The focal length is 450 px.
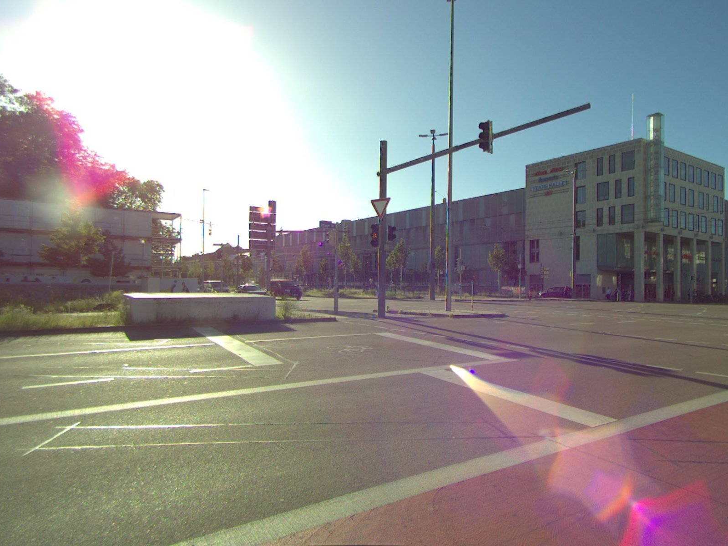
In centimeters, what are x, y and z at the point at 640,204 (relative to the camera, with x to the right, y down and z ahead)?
(3740, -884, 6097)

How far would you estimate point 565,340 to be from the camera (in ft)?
34.4

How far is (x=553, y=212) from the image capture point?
70.1 meters

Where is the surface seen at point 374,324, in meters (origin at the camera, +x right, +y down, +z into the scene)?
(0.29, 1.41, 12.75)

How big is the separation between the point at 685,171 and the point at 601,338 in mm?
72676

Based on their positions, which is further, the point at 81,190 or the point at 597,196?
the point at 597,196

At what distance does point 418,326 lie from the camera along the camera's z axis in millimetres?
12720

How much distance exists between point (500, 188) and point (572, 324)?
67.9 m

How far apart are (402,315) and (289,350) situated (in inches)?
327

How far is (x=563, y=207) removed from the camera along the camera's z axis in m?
68.9

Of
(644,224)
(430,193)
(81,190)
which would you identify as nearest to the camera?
(430,193)

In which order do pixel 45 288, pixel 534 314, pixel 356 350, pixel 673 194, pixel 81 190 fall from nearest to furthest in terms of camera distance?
pixel 356 350
pixel 534 314
pixel 45 288
pixel 81 190
pixel 673 194

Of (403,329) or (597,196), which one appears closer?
(403,329)

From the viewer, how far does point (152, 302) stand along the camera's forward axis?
1182cm

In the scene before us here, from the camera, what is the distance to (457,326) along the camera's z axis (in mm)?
12944

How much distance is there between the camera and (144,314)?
11.7 m

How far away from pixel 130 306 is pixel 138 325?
2.09 feet

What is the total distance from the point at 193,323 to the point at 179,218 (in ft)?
129

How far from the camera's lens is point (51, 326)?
1040 centimetres

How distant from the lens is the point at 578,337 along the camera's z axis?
36.6 feet

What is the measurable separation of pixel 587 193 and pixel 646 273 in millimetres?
18757

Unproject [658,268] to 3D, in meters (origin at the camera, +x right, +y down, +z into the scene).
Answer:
(41.37, -0.57, 63.32)
